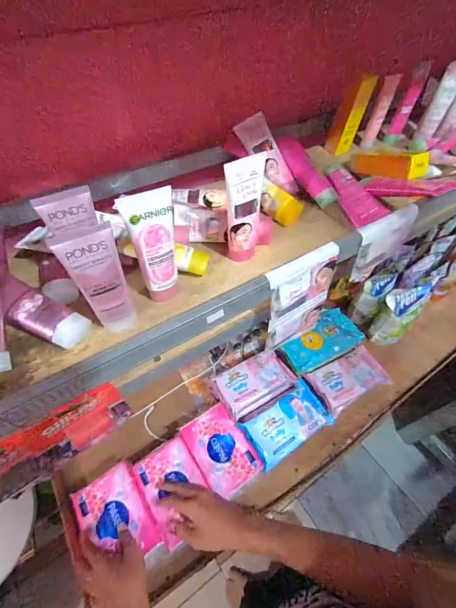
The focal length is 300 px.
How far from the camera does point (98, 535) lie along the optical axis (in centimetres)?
51.2

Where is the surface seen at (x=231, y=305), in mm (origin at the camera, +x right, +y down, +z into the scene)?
(4, 2, 334)

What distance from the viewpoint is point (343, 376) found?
0.684 m

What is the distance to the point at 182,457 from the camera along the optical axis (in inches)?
23.43

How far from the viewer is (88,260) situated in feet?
0.984

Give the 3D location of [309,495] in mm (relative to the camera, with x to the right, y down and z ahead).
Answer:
(345, 813, 1257)

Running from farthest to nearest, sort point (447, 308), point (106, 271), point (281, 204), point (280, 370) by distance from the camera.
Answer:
1. point (447, 308)
2. point (280, 370)
3. point (281, 204)
4. point (106, 271)

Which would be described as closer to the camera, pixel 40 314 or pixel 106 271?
pixel 106 271

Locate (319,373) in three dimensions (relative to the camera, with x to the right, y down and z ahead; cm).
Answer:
(21.1, 16.1, 68.2)

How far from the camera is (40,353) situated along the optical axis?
36.7 centimetres

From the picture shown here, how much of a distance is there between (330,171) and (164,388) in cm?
67.5

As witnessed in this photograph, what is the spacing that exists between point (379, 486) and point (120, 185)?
1476mm

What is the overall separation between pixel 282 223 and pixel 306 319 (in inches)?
6.79

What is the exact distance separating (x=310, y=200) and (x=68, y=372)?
47.1 centimetres

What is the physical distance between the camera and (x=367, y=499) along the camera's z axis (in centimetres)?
123.3

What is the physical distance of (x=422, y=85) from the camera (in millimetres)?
605

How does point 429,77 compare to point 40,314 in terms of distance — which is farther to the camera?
point 429,77

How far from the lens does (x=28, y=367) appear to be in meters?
0.352

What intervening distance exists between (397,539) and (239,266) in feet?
4.567

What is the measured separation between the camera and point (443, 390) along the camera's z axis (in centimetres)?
120.3

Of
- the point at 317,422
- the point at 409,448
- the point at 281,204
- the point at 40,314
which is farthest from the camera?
the point at 409,448

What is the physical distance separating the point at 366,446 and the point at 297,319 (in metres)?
1.316
